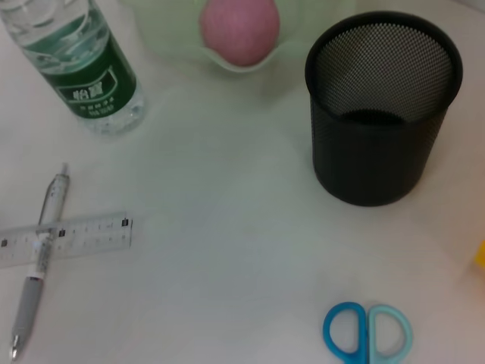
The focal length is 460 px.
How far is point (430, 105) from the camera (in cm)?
29.3
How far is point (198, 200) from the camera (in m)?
0.346
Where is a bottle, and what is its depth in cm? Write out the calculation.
Pixel: (76, 61)
Edge pixels: (46, 79), (110, 31)
Apparent span = √((110 - 46)² + (79 - 31)²) = 80 px
Physical span ≈ 5.5 cm
Depth = focal length · physical span / apparent span = 460 · 5.5 / 80 = 31.6 cm
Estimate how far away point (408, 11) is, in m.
0.400
